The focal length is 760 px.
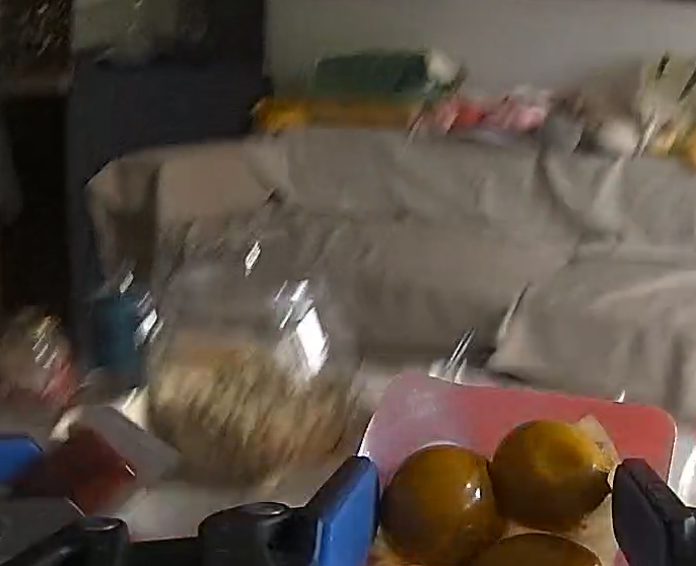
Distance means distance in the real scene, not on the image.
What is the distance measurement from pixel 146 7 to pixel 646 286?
1.842m

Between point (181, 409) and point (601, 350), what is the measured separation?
101.8cm

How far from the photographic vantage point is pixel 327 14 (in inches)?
108.59

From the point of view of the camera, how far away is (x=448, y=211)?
2.382 metres

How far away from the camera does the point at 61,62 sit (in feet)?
7.067

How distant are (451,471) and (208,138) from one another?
2.598 metres

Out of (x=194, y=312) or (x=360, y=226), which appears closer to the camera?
(x=194, y=312)

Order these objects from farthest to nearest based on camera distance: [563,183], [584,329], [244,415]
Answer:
1. [563,183]
2. [584,329]
3. [244,415]

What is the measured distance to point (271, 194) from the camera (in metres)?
2.592

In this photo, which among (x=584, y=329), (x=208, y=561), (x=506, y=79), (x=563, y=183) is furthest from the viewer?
(x=506, y=79)

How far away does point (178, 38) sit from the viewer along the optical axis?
2.548 m

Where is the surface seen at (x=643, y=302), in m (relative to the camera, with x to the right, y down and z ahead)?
(0.659, 0.043, 1.604)

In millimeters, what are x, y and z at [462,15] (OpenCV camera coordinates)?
(370, -926, 2484)

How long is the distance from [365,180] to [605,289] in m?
1.030

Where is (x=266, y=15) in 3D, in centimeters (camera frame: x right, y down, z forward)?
(-35.4, -105.8, 289.2)

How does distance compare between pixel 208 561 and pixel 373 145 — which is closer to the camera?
pixel 208 561

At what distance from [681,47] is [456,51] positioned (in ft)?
2.534

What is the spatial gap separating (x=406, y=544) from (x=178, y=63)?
2.594 meters

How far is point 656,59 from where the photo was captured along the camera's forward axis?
2.053 metres

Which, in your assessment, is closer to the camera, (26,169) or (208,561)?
(208,561)

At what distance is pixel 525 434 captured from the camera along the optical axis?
0.453 feet

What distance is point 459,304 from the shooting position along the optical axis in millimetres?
1772

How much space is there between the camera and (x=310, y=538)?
0.098m
